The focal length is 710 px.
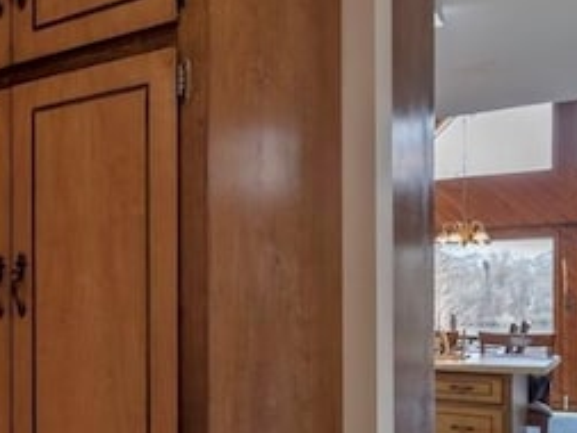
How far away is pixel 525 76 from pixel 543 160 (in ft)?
17.9

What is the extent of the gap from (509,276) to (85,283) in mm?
9395

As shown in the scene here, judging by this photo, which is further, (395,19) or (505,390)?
(505,390)

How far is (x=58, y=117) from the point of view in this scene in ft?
3.85

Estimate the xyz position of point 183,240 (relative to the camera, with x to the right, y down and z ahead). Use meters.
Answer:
(-0.16, 0.04, 1.06)

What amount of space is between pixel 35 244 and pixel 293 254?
466mm

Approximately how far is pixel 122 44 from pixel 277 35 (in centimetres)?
29

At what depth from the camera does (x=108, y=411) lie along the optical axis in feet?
3.54

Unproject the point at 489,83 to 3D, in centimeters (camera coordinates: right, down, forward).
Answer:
(116, -78, 481)

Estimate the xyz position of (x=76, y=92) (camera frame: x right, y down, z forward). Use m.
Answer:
(-0.35, -0.21, 1.17)

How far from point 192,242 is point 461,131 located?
959cm

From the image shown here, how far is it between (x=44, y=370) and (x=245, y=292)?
0.37 metres

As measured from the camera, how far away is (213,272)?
106 centimetres

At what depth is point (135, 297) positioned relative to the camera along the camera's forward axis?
1.08m

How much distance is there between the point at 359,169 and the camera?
4.98 feet

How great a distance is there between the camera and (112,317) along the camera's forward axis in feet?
3.58

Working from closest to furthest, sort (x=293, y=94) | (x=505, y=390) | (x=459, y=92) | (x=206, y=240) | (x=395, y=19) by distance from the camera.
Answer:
(x=206, y=240) → (x=293, y=94) → (x=395, y=19) → (x=505, y=390) → (x=459, y=92)

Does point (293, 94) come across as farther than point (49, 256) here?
Yes

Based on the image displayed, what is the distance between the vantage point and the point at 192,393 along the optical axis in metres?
1.03

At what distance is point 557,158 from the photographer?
32.3ft

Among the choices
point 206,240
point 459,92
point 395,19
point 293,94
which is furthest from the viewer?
point 459,92

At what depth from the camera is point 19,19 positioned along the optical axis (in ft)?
4.03
